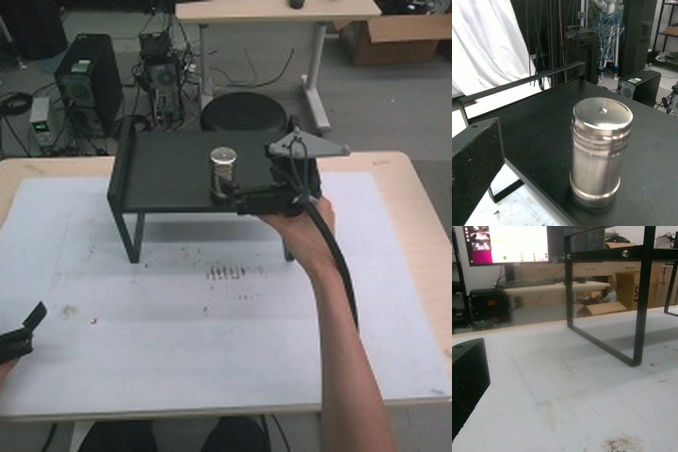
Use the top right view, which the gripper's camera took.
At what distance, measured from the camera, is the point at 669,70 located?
2.696 metres

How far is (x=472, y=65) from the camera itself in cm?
169.7

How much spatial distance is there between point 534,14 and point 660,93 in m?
1.460

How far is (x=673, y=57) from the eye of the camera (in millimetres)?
2744

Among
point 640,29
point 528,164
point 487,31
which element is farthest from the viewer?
point 640,29

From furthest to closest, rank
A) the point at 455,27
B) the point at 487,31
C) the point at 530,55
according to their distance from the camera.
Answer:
the point at 530,55
the point at 487,31
the point at 455,27

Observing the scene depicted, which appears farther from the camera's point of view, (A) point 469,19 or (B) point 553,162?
(A) point 469,19

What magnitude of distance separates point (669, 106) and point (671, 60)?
1.493 m

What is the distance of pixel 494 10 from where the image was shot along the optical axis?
163.7cm

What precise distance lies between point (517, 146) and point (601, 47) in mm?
2109

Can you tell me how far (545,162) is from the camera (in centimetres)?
20.6

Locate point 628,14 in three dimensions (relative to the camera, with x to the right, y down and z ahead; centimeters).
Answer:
(67.3, -104.0, 210.0)

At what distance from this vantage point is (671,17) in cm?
278.1

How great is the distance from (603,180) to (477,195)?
0.307 feet

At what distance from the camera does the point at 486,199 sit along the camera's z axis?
34.2cm

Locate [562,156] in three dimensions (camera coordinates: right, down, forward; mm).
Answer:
(-2, 45, 212)

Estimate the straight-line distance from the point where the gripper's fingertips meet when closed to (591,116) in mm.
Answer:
22

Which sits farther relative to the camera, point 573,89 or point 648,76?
point 648,76

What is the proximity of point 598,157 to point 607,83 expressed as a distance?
228.7cm

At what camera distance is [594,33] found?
1.941 m

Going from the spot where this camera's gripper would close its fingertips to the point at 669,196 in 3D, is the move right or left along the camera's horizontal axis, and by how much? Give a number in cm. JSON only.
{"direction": "right", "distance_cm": 7.2}

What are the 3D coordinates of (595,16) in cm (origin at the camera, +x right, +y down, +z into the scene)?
(36.8, -115.1, 240.5)

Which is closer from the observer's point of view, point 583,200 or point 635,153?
point 583,200

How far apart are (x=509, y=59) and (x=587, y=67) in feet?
2.435

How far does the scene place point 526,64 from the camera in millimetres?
1936

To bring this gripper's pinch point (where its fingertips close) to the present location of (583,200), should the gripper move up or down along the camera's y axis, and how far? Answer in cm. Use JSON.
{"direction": "down", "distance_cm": 6.2}

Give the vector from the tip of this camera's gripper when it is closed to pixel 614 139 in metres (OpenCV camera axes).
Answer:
(0.013, 0.011, 0.015)
